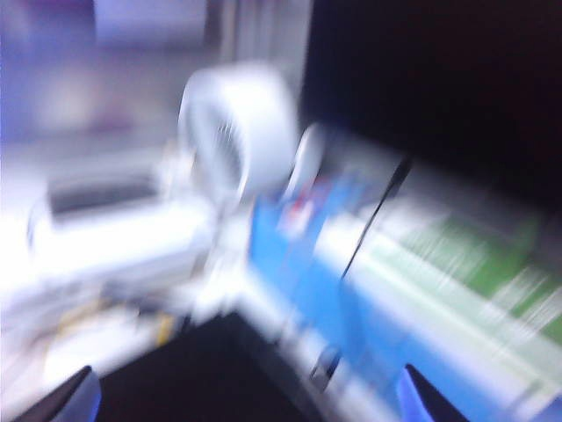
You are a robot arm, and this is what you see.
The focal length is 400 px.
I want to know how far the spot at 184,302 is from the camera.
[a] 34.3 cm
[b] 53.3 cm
[b] 53.3 cm
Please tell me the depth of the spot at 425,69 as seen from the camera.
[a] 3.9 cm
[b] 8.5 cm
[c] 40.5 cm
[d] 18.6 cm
[c] 40.5 cm
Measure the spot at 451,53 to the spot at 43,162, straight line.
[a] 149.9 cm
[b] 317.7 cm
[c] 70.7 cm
[c] 70.7 cm
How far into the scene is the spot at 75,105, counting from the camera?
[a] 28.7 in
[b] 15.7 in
[a] 28.7 in
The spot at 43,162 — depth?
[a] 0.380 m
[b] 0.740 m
[b] 0.740 m
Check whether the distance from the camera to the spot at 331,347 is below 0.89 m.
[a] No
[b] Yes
[b] Yes
